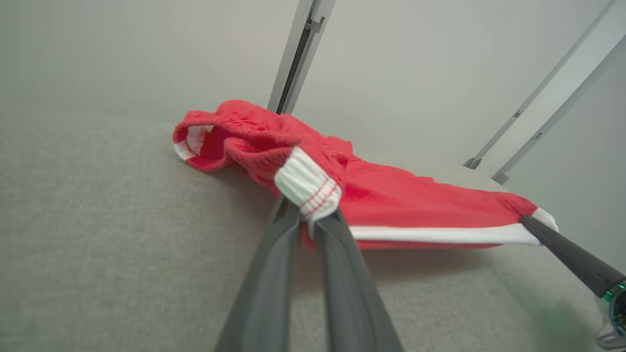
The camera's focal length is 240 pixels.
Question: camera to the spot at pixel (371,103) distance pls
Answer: 70.9 cm

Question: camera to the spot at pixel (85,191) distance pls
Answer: 16.6 cm

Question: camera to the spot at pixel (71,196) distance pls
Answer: 16.0 cm

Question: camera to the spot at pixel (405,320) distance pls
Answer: 16.9 cm

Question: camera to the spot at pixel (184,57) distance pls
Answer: 47.5 cm

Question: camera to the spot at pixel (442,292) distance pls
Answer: 20.3 cm

